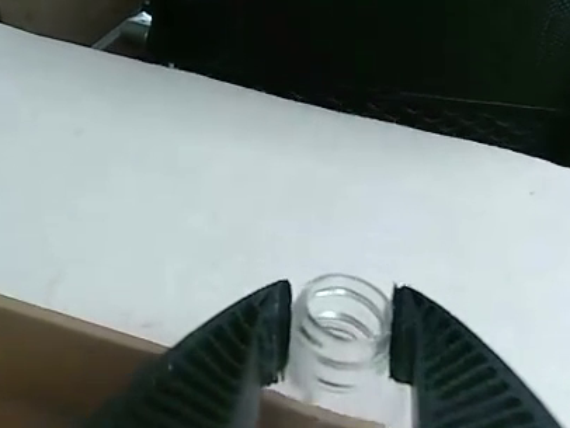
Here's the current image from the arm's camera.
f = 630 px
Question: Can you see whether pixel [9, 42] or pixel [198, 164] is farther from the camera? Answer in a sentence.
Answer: Measured from the camera, the farther of pixel [9, 42] and pixel [198, 164] is pixel [9, 42].

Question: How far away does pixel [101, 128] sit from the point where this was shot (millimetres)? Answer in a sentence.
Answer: In camera coordinates, pixel [101, 128] has a depth of 365 mm.

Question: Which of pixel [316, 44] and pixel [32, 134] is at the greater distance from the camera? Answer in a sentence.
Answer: Given pixel [316, 44] and pixel [32, 134], the farther one from the lens is pixel [316, 44].

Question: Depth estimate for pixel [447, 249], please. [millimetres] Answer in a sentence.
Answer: From the lens, pixel [447, 249] is about 313 mm away.

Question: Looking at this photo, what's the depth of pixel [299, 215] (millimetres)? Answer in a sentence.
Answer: The distance between the lens and pixel [299, 215] is 325 mm.

